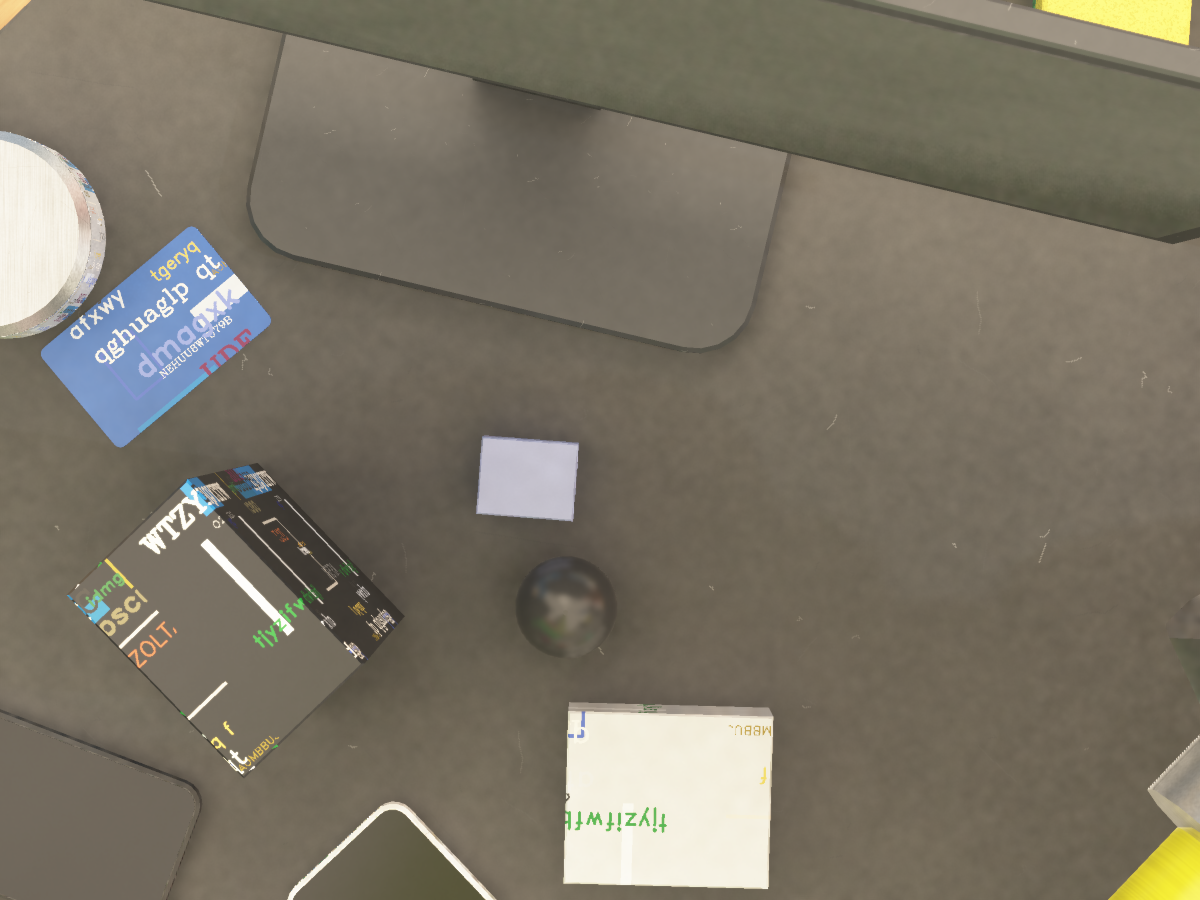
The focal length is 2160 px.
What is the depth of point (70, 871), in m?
0.920
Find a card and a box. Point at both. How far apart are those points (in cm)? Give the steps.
Card: pixel (156, 337), depth ≈ 92.1 cm
Box: pixel (668, 795), depth ≈ 90.1 cm
Difference in the image plane ≈ 29.0 cm
Depth difference = 92.1 − 90.1 = 2.0 cm
Total distance = √(difference in the image plane² + depth difference²) = √(29.0² + 2.0²) = 29.1 cm
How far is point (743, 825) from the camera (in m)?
0.901
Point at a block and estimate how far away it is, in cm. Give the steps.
Location: (527, 478)
Opposite edges: (479, 474), (575, 482)
Size in the image = √((575 − 479)² + (482 − 474)²) = 96 px
Actual size ≈ 4.0 cm
Distance from the camera = focal length × actual size / size in the image = 2160 × 4.0 / 96 = 90.0 cm
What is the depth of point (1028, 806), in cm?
92.8
